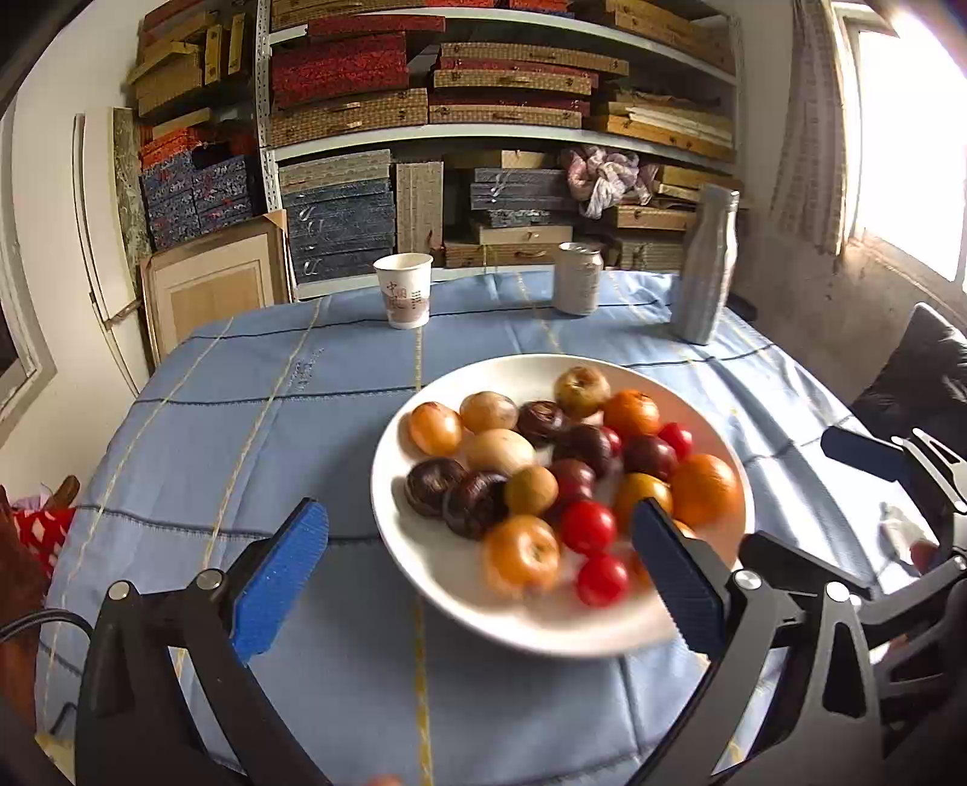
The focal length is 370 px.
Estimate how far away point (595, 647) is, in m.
0.13
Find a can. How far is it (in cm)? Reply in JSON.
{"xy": [579, 263], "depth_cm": 43.9}
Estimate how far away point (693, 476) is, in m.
0.20
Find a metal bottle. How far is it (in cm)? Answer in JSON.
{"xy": [710, 255], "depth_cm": 36.7}
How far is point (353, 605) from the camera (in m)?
0.18
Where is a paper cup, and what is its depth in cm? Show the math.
Location: (404, 274)
Opposite edges: (381, 290), (429, 290)
Span in the image = 429 - 381 = 48 px
Real span ~ 5.8 cm
Depth = focal length * real span / span in the image = 370 * 5.8 / 48 = 44.7 cm
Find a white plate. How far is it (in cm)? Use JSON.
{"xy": [438, 560], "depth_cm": 19.4}
